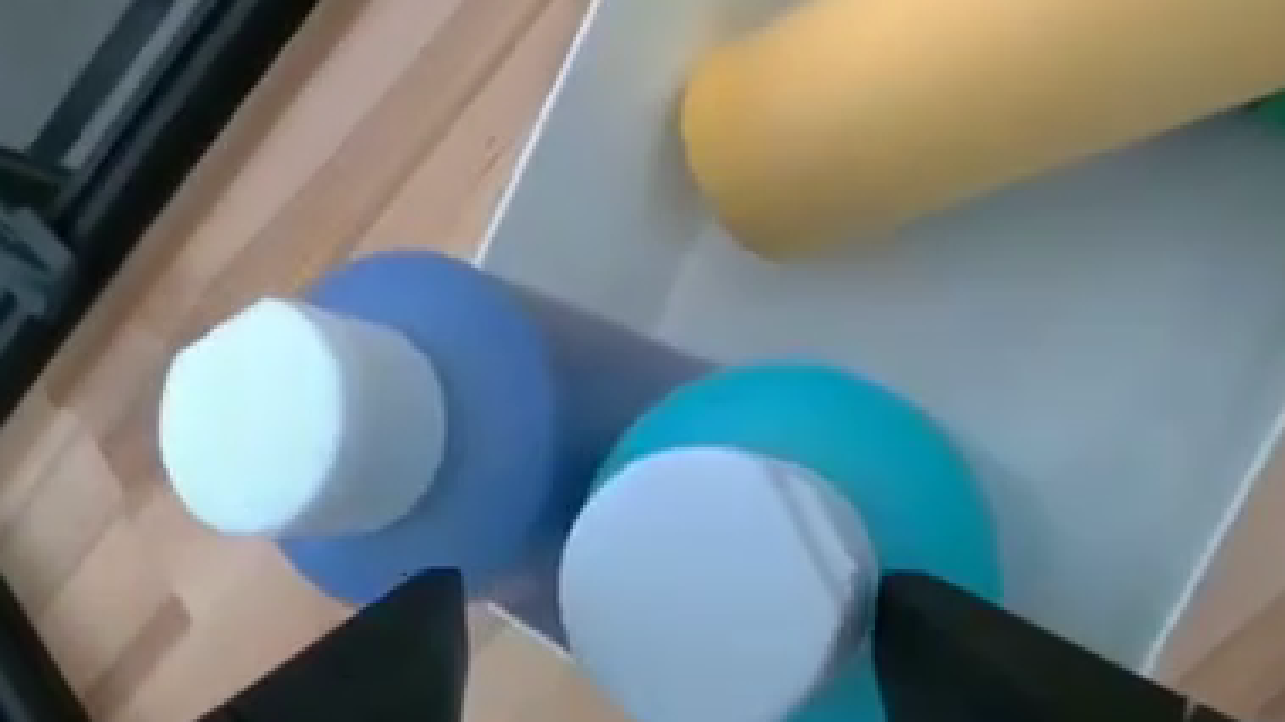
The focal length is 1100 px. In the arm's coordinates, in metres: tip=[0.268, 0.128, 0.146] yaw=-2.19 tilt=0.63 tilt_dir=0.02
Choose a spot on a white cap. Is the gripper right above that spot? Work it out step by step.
White cap: at (713, 594)
Where the gripper would land: (680, 628)
Gap right in the image ≈ 0.006 m
Gap up in the image ≈ 0.003 m
Image right, in the arm's axes = (cos(yaw), sin(yaw)) = (cos(-2.19), sin(-2.19)) = (-0.580, -0.814)
Image up, in the arm's axes = (-sin(yaw), cos(yaw)) = (0.814, -0.580)
Move = gap right × image right + gap up × image up = 0.006 × (-0.580, -0.814) + 0.003 × (0.814, -0.580) = (-0.001, -0.007) m
Goal = tip + move = (0.268, 0.128) + (-0.001, -0.007) = (0.267, 0.121) m
Distance to move = √((-0.001)² + (-0.007)²) = 0.007 m
Lined up (within 0.02 m)? 0.007 < 0.02, so yes
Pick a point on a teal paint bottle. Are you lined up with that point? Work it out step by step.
Teal paint bottle: at (927, 510)
Where the gripper would land: (680, 628)
Gap right in the image ≈ 0.022 m
Gap up in the image ≈ 0.012 m
Image right, in the arm's axes = (cos(yaw), sin(yaw)) = (cos(-2.19), sin(-2.19)) = (-0.580, -0.814)
Image up, in the arm's axes = (-sin(yaw), cos(yaw)) = (0.814, -0.580)
Move = gap right × image right + gap up × image up = 0.022 × (-0.580, -0.814) + 0.012 × (0.814, -0.580) = (-0.003, -0.025) m
Goal = tip + move = (0.268, 0.128) + (-0.003, -0.025) = (0.265, 0.103) m
Distance to move = √((-0.003)² + (-0.025)²) = 0.025 m
Lined up (within 0.02 m)? 0.025 ≥ 0.02, so no
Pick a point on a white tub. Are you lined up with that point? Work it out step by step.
White tub: at (1184, 398)
Where the gripper would land: (680, 628)
Gap right in the image ≈ 0.060 m
Gap up in the image ≈ 0.044 m
Image right, in the arm's axes = (cos(yaw), sin(yaw)) = (cos(-2.19), sin(-2.19)) = (-0.580, -0.814)
Image up, in the arm's axes = (-sin(yaw), cos(yaw)) = (0.814, -0.580)
Move = gap right × image right + gap up × image up = 0.060 × (-0.580, -0.814) + 0.044 × (0.814, -0.580) = (0.001, -0.074) m
Goal = tip + move = (0.268, 0.128) + (0.001, -0.074) = (0.269, 0.054) m
Distance to move = √(0.001² + (-0.074)²) = 0.074 m
Lined up (within 0.02 m)? 0.074 ≥ 0.02, so no
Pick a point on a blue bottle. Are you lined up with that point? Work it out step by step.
Blue bottle: at (469, 428)
Where the gripper would land: (680, 628)
Gap right in the image ≈ -0.032 m
Gap up in the image ≈ 0.024 m
Image right, in the arm's axes = (cos(yaw), sin(yaw)) = (cos(-2.19), sin(-2.19)) = (-0.580, -0.814)
Image up, in the arm's axes = (-sin(yaw), cos(yaw)) = (0.814, -0.580)
Move = gap right × image right + gap up × image up = -0.032 × (-0.580, -0.814) + 0.024 × (0.814, -0.580) = (0.038, 0.012) m
Goal = tip + move = (0.268, 0.128) + (0.038, 0.012) = (0.306, 0.140) m
Distance to move = √(0.038² + 0.012²) = 0.040 m
Lined up (within 0.02 m)? 0.040 ≥ 0.02, so no
